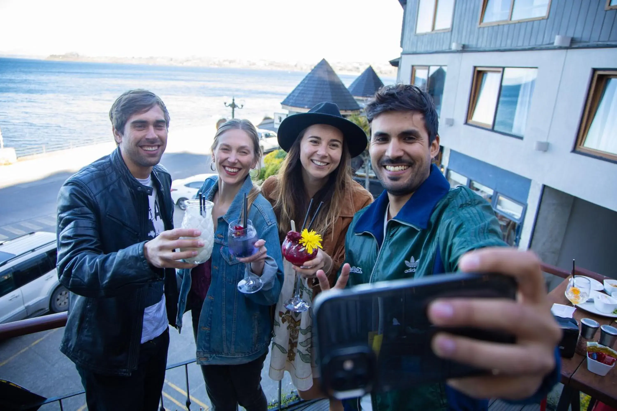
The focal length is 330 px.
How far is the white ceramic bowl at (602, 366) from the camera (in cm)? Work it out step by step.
Edges: (586, 359), (614, 365)
True span: about 20.5 cm
Span in the image = sqrt((614 - 586)^2 + (365 - 359)^2) = 29 px
Distance = focal length * true span / span in the image = 330 * 20.5 / 29 = 233.3 cm
